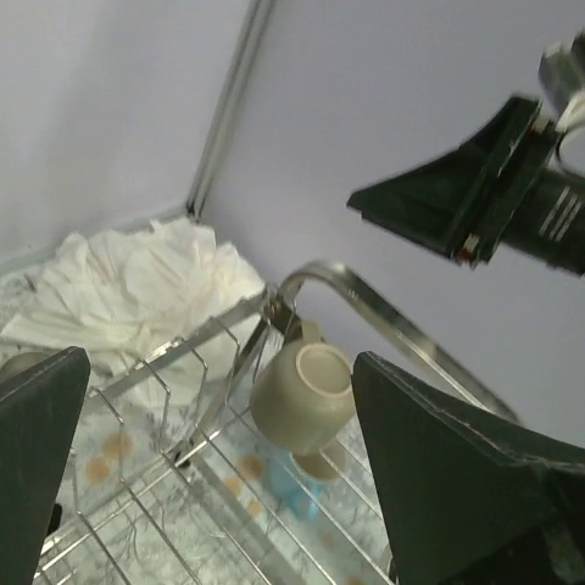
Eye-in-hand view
Side to side, the width of the mug near 302,405 is about 7.4 centimeters.
Out of the cloth near 118,295 and the mug near 302,405, closest to the camera is the mug.
A string stretched from the cloth near 118,295 to the mug near 302,405 would measure 46.8 centimeters.
